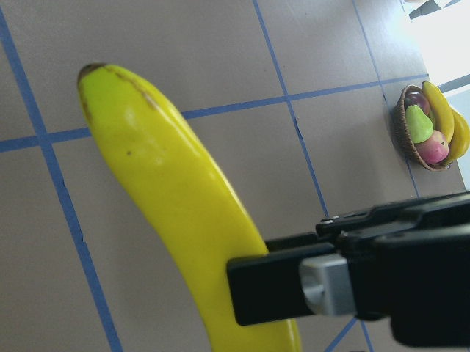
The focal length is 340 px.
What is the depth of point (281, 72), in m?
0.59
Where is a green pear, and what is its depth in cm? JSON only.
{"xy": [420, 126], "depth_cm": 80.4}
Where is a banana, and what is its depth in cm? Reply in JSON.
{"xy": [149, 146], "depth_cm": 12.0}
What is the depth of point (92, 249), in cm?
33.3
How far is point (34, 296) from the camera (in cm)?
29.4
